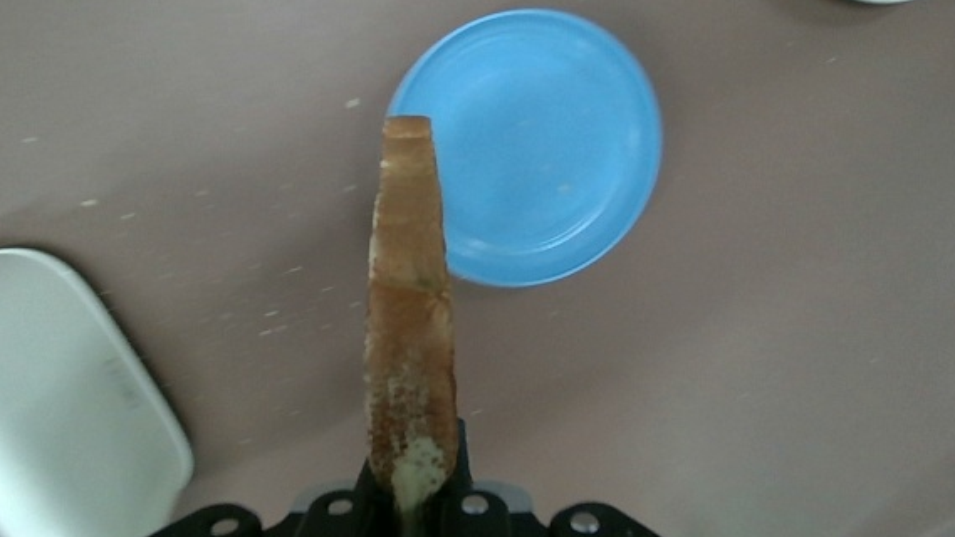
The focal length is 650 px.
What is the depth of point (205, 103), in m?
0.443
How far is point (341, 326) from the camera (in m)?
0.505
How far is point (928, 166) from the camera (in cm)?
53.5
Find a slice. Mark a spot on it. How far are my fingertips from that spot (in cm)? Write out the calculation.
Where the fingertips would meet: at (421, 454), depth: about 16.4 cm
Slice: at (412, 302), depth: about 13.4 cm
Ahead = object depth - fingertip depth = 13.4 - 16.4 = -3.0 cm
Right of the fingertips: about 0.0 cm
Down from the fingertips: about -4.3 cm
Distance = sqrt(ahead^2 + right^2 + down^2) = sqrt((-3.0)^2 + 0.0^2 + (-4.3)^2) = 5.2 cm
